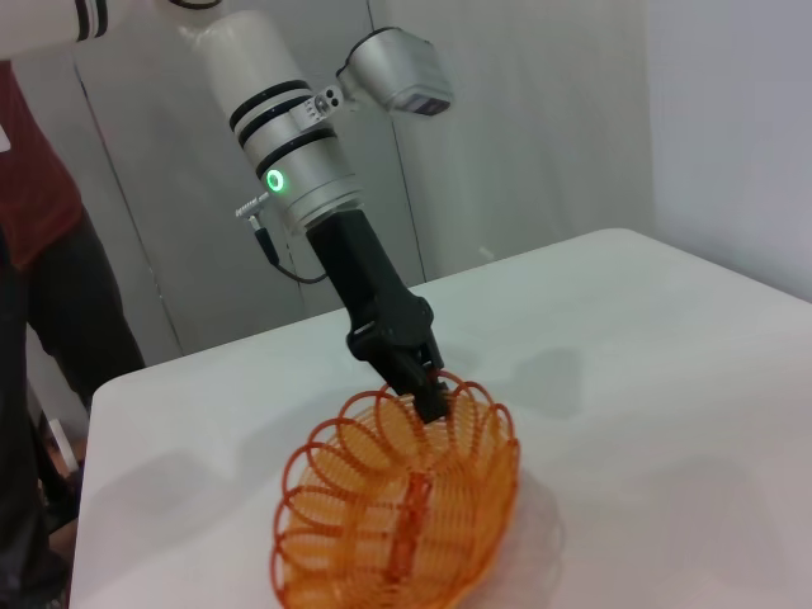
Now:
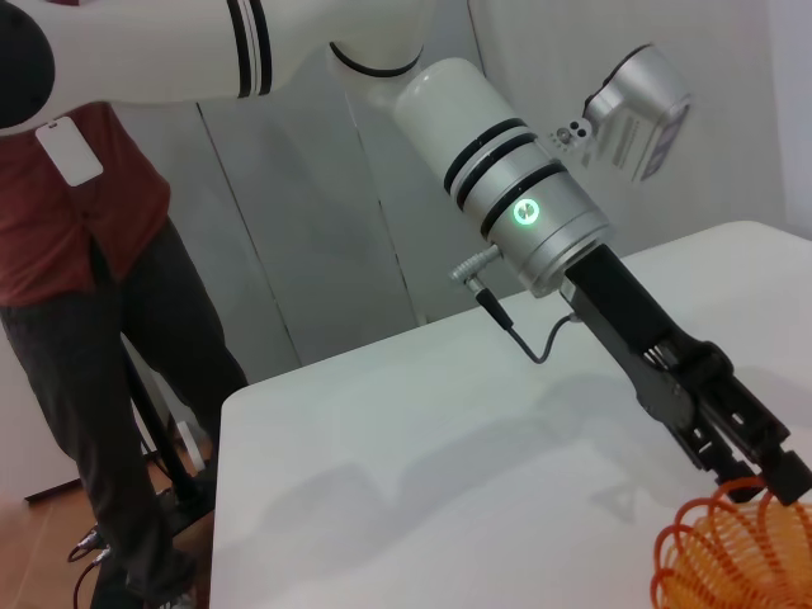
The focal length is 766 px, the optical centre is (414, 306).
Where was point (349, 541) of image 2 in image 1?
[221, 527]
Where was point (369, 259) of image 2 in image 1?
[262, 256]
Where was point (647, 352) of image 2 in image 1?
moved
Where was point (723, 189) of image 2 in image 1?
[600, 197]
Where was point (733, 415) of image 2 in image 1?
moved
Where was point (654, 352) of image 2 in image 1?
moved
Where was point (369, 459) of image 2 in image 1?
[246, 447]
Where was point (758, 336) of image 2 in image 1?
[622, 332]
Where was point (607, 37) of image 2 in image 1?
[498, 46]
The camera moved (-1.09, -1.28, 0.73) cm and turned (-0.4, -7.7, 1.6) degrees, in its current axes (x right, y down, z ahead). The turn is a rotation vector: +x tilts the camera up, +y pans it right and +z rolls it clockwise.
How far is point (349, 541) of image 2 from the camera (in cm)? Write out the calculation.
In image 1: (221, 527)
Lens distortion: small
With the camera's turn undone = (221, 527) rotated by (0.4, 7.7, -1.6) degrees = (334, 520)
Parallax in y = 520 - 541 = -21 px
Pixels from centre = 520 - 306 = 214 px
Depth = (focal length · move down - pixels from centre · move ahead) / parallax = (766 · (-1.28) - 214 · 0.73) / (-21) = (-980.48 - 156.22) / (-21) = -1136.7 / (-21) = 54.1 cm
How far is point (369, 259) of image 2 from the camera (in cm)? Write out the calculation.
In image 1: (262, 256)
Lens distortion: small
With the camera's turn undone = (262, 256) rotated by (0.4, 7.7, -1.6) degrees = (365, 254)
Parallax in y = 254 - 259 = -5 px, too small to triangulate
Depth by eye ≈ 212.4 cm
